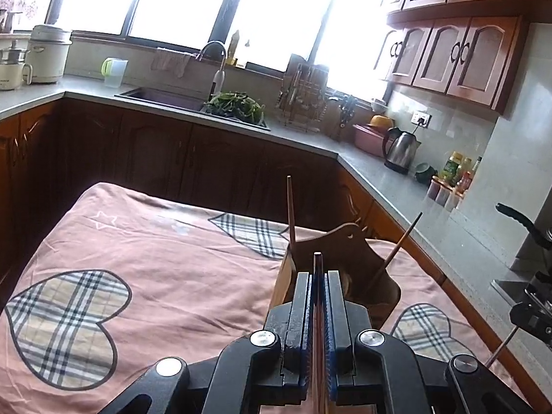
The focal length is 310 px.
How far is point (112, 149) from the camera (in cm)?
119.9
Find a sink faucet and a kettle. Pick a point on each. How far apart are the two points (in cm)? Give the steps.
Sink faucet: at (218, 82), depth: about 158.4 cm
Kettle: at (401, 151), depth: about 160.7 cm
Gap across the image: about 110.1 cm
Depth gap = 160.7 - 158.4 = 2.3 cm
Straight-line distance = sqrt(gap across the image^2 + depth gap^2) = sqrt(110.1^2 + 2.3^2) = 110.1 cm
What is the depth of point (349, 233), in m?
0.388
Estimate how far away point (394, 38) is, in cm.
169.3
